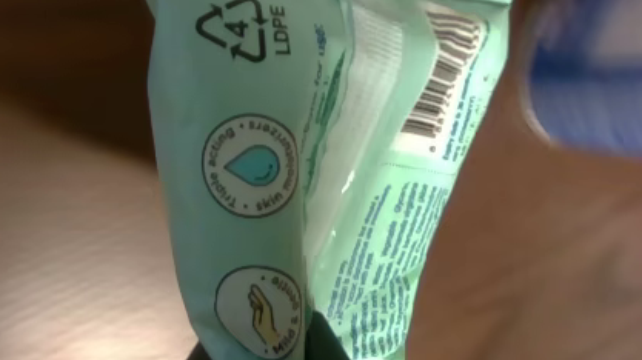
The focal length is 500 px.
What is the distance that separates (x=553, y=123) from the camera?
237 mm

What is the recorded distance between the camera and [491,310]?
0.250m

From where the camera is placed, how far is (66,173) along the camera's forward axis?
15.5 centimetres

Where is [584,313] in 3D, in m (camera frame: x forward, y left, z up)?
(0.280, -0.135, -0.069)

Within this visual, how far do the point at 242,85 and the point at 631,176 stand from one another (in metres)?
0.271

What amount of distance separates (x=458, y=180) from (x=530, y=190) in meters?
0.044

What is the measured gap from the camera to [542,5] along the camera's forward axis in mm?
235

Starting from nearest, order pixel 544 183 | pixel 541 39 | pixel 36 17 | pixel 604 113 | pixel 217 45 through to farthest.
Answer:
pixel 217 45, pixel 36 17, pixel 604 113, pixel 541 39, pixel 544 183

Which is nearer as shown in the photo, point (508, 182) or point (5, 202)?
point (5, 202)

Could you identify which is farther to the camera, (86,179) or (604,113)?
(604,113)

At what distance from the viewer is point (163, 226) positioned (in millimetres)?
173

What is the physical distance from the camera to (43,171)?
0.152 meters

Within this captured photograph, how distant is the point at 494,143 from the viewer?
234mm

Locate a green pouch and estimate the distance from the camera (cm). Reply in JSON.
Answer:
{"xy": [254, 117], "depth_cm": 6.8}

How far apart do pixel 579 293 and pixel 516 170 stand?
0.083 metres

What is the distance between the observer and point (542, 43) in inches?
9.11

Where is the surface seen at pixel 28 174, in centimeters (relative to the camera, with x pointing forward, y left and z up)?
(15.0, 9.4, 0.2)
